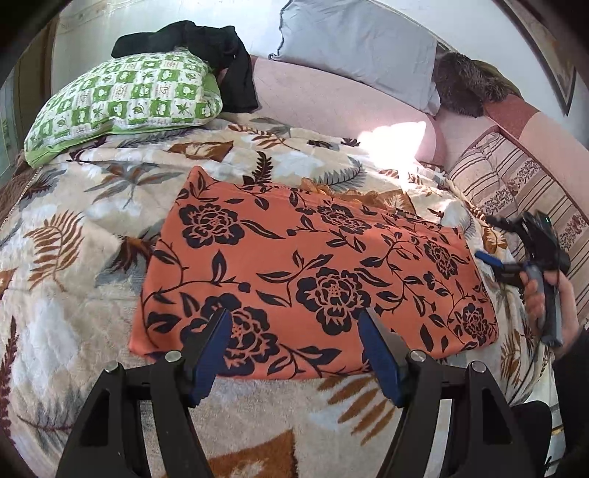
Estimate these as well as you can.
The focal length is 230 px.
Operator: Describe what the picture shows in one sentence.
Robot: A folded orange cloth with a black floral pattern lies on a leaf-patterned bedspread in front of a black two-fingered gripper, with pillows and cushions behind it and a hand holding a similar black device at the right.
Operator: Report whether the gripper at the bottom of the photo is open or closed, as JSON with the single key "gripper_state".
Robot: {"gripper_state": "open"}
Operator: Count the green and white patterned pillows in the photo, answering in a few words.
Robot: Just one pillow.
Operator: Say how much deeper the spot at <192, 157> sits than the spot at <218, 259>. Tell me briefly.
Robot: Roughly 125 millimetres.
